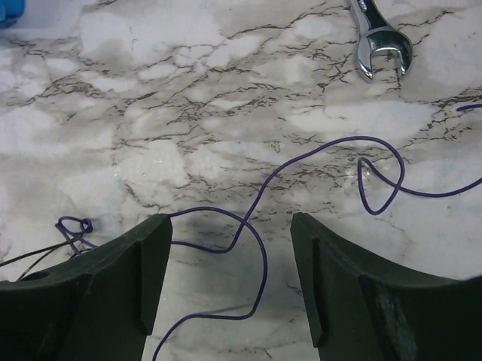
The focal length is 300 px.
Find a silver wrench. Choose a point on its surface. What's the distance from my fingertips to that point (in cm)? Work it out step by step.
Where the fingertips would meet: pixel (230, 221), depth ≈ 14.9 cm
Silver wrench: pixel (379, 39), depth ≈ 15.9 cm
Forward = object depth − fingertip depth = 15.9 − 14.9 = 1.0 cm
Right of the fingertips ≈ 8.0 cm
Down from the fingertips ≈ -9.7 cm
Straight-line distance = √(forward² + right² + down²) = √(1.0² + 8.0² + (-9.7)²) = 12.6 cm
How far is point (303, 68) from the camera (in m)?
0.169
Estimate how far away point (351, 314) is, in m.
0.072
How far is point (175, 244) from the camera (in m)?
0.173
